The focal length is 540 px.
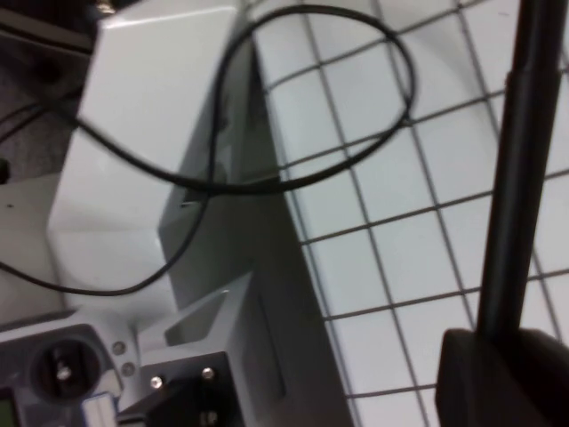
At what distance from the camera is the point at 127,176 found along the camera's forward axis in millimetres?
468

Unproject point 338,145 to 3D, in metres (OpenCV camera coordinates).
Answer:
(0.035, -0.050, 0.339)

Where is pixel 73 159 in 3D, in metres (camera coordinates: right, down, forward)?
(-0.181, -0.057, 0.470)

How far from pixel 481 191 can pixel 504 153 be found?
0.703 ft

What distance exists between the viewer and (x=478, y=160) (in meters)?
0.30

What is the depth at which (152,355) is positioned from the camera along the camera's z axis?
0.39m

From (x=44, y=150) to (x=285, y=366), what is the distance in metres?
1.32

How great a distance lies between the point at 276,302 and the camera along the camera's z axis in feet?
1.99

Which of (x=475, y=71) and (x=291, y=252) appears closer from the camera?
(x=475, y=71)

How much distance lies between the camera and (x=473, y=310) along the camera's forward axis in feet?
1.02

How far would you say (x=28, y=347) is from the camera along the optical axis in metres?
0.43

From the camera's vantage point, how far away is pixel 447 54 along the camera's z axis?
304 millimetres

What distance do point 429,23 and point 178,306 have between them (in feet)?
1.08

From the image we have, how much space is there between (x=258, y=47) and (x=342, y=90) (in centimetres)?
6.5

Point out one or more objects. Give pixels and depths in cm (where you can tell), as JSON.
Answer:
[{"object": "pen", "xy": [534, 160], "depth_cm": 9.9}, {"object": "black cable", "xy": [339, 160]}]

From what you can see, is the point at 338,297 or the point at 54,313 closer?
the point at 338,297

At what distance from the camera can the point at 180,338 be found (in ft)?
1.50

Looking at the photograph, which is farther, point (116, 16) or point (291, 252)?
point (291, 252)
